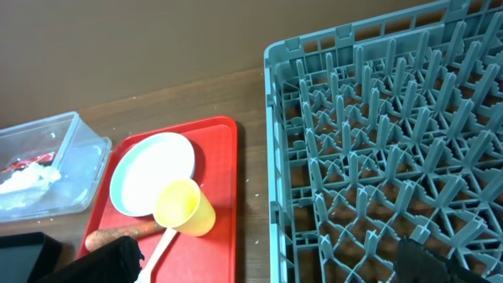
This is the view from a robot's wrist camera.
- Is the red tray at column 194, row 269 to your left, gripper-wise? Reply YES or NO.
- YES.
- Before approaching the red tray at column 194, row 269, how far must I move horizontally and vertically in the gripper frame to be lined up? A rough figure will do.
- 4 in left, 11 in down.
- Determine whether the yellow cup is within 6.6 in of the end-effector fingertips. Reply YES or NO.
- NO.
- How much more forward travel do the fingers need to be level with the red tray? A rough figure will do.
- Roughly 9 in.
